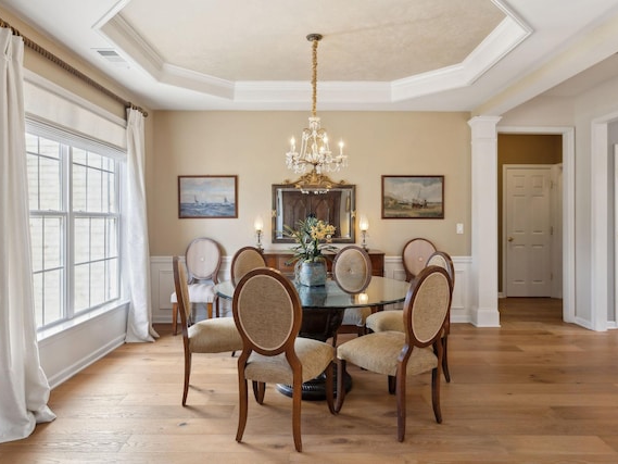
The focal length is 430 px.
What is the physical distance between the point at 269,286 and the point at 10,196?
166 cm

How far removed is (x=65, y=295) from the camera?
11.9ft

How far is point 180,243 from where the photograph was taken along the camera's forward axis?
532 cm

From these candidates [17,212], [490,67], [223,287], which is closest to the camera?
[17,212]

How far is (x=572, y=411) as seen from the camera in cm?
277

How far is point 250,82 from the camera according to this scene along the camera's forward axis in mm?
4820

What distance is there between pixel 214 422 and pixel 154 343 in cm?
201

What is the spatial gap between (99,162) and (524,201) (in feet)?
20.6

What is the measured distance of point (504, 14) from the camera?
3195 millimetres

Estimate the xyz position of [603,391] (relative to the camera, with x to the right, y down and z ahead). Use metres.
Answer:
(2.11, 1.15, 3.09)

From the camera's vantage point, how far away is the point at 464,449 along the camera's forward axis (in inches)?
91.5

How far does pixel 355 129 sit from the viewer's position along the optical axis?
5.32m

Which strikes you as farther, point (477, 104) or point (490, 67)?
point (477, 104)

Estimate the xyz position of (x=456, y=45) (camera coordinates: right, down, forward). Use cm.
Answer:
(129, -163, 378)

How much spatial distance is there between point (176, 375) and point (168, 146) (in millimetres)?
2910

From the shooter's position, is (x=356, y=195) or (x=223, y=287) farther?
(x=356, y=195)

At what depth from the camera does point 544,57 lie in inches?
139

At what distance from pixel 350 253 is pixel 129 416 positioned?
233cm

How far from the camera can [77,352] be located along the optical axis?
3.61 meters

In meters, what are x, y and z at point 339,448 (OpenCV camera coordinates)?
(0.16, 1.17, 2.34)

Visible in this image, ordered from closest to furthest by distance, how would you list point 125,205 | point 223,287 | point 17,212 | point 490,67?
point 17,212 < point 223,287 < point 490,67 < point 125,205

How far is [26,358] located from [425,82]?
425cm
